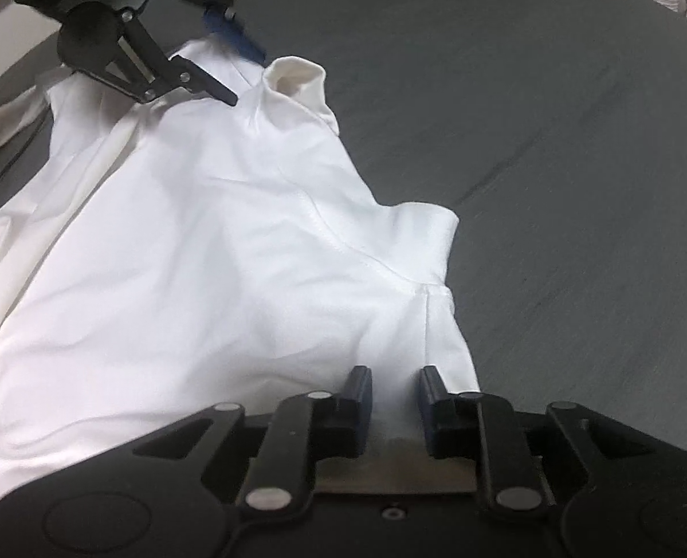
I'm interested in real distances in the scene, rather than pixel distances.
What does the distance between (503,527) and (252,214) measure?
13.3 cm

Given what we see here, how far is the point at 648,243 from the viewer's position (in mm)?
161

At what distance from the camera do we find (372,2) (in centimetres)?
31.1

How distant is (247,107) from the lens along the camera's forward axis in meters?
0.189

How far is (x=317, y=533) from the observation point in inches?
1.97

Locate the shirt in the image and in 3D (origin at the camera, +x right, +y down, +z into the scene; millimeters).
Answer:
(186, 252), at (-60, -10, 155)

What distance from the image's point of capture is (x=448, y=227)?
16.0cm

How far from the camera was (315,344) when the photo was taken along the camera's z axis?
12.9cm

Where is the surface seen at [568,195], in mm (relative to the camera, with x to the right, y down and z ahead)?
(107, -40, 182)

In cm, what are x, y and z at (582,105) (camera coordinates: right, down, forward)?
(14.3, -10.7, 21.4)

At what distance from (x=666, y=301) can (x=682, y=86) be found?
0.659ft

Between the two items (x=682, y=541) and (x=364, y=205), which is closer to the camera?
(x=682, y=541)

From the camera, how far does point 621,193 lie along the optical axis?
0.178m

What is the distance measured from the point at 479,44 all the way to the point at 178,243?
0.240 metres

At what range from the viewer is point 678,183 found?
17.5 cm

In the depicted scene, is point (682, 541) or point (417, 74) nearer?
point (682, 541)

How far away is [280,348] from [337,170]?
0.079 metres

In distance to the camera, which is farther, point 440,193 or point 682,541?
point 440,193
